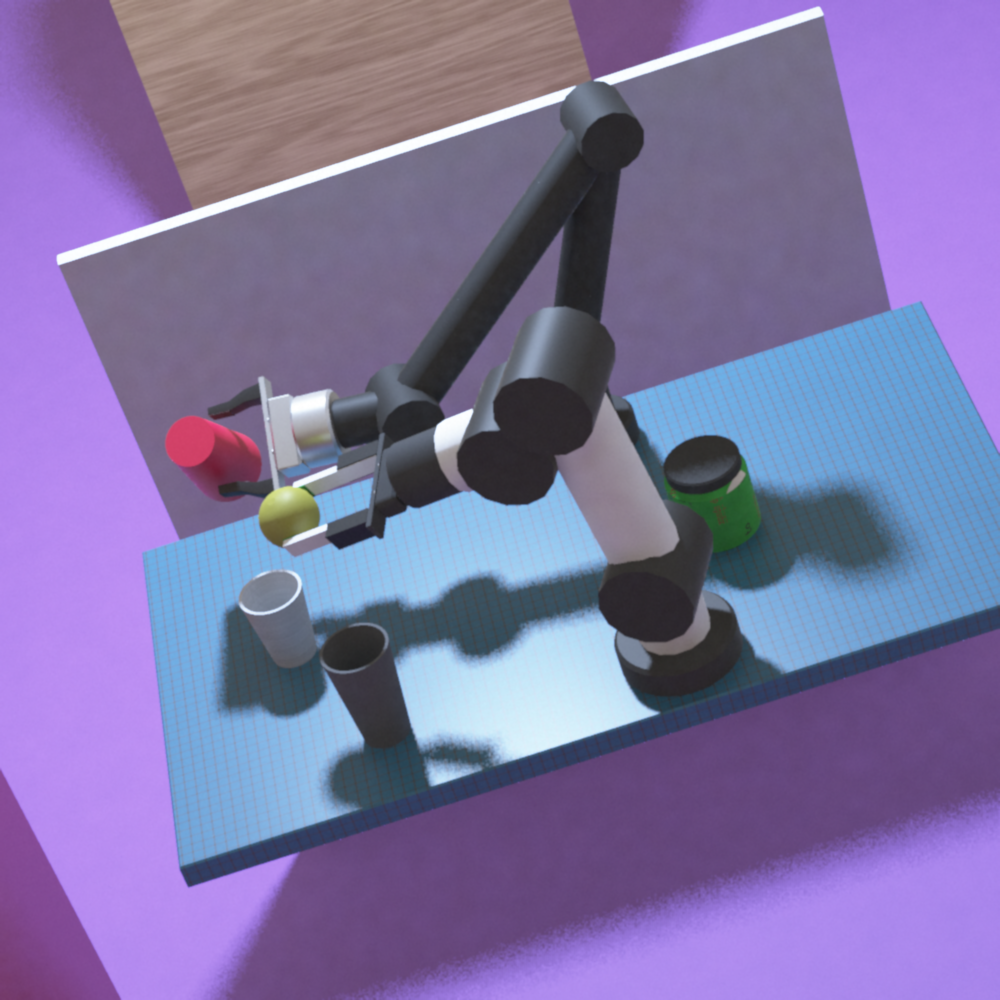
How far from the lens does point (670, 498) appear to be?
302.0 centimetres

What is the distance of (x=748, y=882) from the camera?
376.2 cm

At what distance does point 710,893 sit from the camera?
3765mm

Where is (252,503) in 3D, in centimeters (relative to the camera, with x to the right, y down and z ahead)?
(-30.2, 0.4, 367.7)

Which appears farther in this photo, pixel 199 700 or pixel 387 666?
pixel 199 700

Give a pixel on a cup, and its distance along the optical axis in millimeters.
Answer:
(367, 682), 2885 millimeters

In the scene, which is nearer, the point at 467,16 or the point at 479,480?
the point at 479,480

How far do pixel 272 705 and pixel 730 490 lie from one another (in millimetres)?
511

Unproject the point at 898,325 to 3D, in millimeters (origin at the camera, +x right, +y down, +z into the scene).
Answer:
(430, -188, 3247)

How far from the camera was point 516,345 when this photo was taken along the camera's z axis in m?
2.735

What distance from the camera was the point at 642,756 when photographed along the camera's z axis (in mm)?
3983

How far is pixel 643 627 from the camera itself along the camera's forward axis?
285.4 cm

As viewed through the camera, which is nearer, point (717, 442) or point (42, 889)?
point (717, 442)

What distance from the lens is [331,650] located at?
2923 millimetres

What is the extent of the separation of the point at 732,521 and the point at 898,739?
0.958 metres

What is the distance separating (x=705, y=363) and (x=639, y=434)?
47.2 cm

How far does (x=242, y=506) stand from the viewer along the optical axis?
144.78 inches

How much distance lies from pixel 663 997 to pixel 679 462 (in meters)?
0.907
